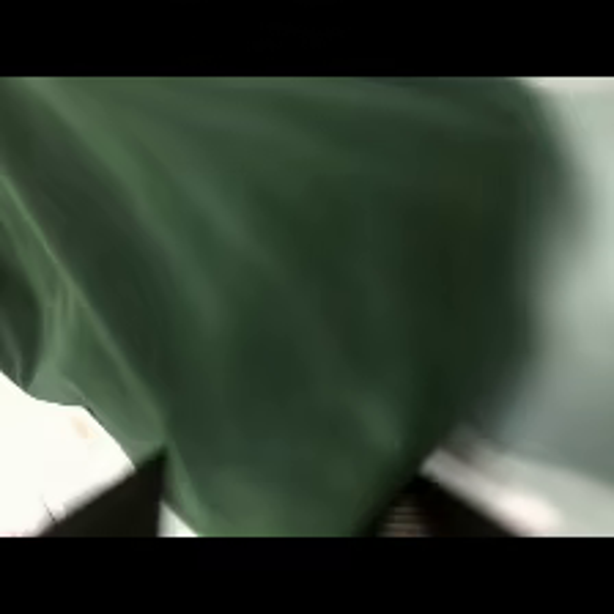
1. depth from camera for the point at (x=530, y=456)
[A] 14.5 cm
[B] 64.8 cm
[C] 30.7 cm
[A] 14.5 cm
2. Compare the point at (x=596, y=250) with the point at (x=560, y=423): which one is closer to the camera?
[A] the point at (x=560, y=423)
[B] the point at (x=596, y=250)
[B] the point at (x=596, y=250)
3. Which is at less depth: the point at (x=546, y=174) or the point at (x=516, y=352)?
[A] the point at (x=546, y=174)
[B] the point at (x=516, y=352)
[A] the point at (x=546, y=174)
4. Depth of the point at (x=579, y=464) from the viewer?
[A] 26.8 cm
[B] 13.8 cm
[B] 13.8 cm
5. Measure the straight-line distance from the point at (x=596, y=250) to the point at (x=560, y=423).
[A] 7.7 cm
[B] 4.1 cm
[B] 4.1 cm
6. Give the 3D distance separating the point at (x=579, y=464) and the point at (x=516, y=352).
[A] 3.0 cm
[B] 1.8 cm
[A] 3.0 cm
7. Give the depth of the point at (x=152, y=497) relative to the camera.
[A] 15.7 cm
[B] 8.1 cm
[A] 15.7 cm
